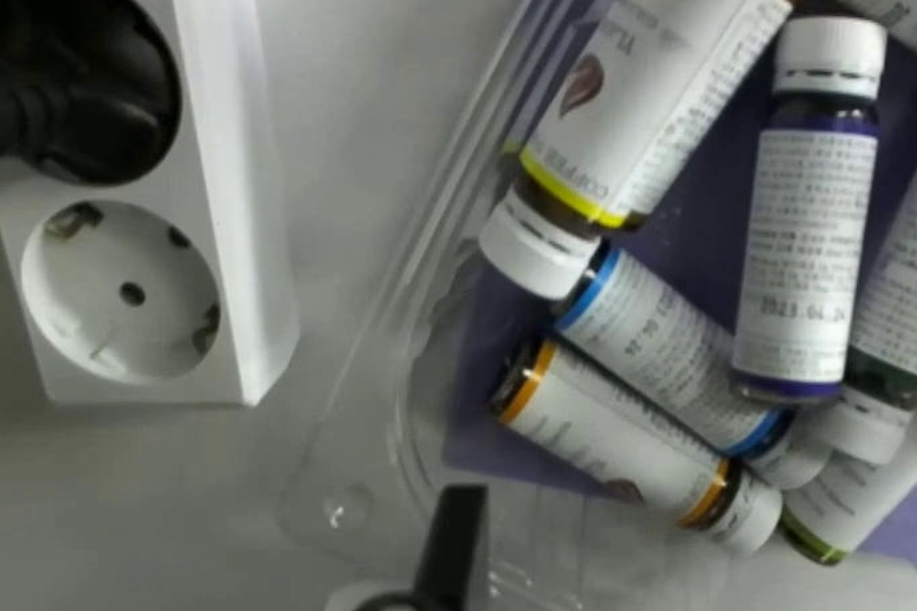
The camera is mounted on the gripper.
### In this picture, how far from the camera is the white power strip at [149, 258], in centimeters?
about 22 centimeters

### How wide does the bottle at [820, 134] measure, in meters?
about 0.02 meters

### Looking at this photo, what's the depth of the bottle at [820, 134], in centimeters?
about 19 centimeters

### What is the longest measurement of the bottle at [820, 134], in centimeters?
about 8 centimeters

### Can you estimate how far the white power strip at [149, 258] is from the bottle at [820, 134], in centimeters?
about 15 centimeters

